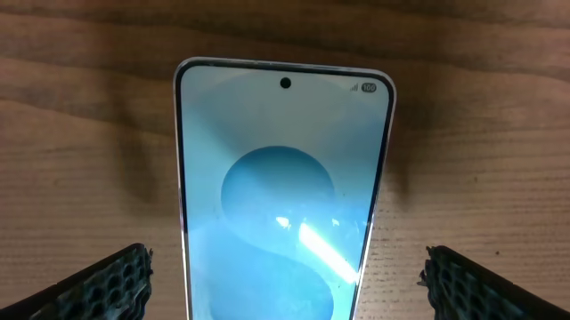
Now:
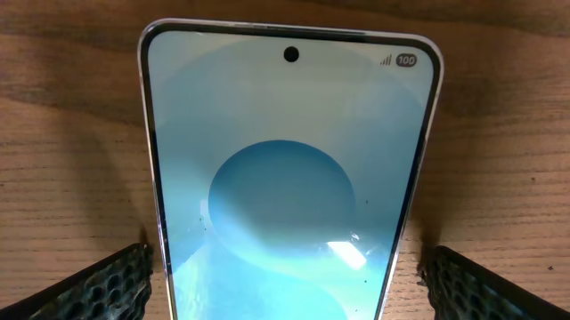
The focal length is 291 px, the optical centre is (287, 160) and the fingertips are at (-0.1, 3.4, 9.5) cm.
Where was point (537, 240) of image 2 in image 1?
[484, 229]
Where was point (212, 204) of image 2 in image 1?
[223, 197]
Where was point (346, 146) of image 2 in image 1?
[326, 150]
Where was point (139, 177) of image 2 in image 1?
[165, 176]
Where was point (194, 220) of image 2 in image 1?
[208, 209]
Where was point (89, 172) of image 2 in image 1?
[126, 172]
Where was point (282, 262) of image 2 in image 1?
[279, 245]
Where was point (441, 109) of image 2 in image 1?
[397, 124]
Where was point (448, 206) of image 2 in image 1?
[410, 201]
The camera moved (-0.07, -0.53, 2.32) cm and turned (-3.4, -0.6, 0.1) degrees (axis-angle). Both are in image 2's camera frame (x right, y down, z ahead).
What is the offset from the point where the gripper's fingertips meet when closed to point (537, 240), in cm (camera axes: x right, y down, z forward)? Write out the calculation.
In image 1: (484, 229)
Lens distortion: small
Corrected for the turn = (484, 229) rotated by (3.4, 0.6, -0.1) degrees = (486, 211)
Shift in x = 486 - 537 = -51 px
Pixels from centre = 486 - 287 = 199 px
Depth = (focal length * move right - pixels from centre * move ahead) / shift = (291 * (-0.07) - 199 * 2.32) / (-51) = (-20.37 - 461.68) / (-51) = -482.05 / (-51) = 9.5 cm
Right of the camera ≈ 8.3 cm
Down from the camera ≈ 2.6 cm
From the fingertips = (right, down, depth) - fingertips = (8.3, 2.6, 9.5) - (-0.1, 3.4, 9.5) = (8.4, -0.8, 0.0) cm
Between the fingers? no
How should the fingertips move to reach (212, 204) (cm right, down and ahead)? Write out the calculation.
In image 1: (223, 197)
Lens distortion: small
Corrected for the turn = (223, 197) rotated by (3.4, 0.6, -0.1) degrees = (227, 180)
Shift in y = 180 - 204 = -24 px
Pixels from centre = 180 - 160 = 20 px
Depth = (focal length * move down - pixels from centre * move ahead) / shift = (291 * (-0.53) - 20 * 2.32) / (-24) = (-154.23 - 46.4) / (-24) = -200.63 / (-24) = 8.4 cm
Right of the camera = (x - centre x) * depth / focal length = (212 - 287) * 8.4 / 291 = -2.2 cm
Down from the camera = (y - centre y) * depth / focal length = (204 - 160) * 8.4 / 291 = 1.3 cm
From the fingertips = (right, down, depth) - fingertips = (-2.2, 1.3, 8.4) - (-0.1, 3.4, 9.5) = (-2.1, -2.1, -1.1) cm
Between the fingers? no
